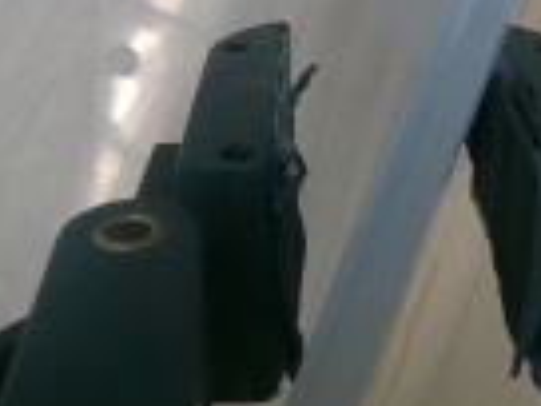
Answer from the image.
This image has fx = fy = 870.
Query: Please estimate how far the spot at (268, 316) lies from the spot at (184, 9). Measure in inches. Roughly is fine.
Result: 4in
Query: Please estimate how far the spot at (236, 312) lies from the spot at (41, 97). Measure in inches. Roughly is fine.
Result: 4in
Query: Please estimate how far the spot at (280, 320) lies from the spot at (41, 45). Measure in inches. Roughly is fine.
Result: 5in
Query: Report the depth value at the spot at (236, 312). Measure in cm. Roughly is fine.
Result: 8cm
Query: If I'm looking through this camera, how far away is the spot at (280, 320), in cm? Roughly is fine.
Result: 8cm
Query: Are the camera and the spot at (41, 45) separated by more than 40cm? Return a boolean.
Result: false
